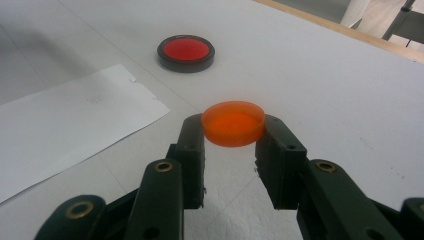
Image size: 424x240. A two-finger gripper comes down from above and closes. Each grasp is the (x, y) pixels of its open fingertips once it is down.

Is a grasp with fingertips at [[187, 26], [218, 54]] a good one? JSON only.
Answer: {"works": false, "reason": "slips"}

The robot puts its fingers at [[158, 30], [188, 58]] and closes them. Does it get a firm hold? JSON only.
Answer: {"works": false, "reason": "finger_hits_object"}

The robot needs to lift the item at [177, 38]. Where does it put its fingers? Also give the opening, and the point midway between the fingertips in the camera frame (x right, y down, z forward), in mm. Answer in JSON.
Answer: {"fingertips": [[149, 55], [222, 56]], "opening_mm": 90, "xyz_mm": [-31, -79, 268]}

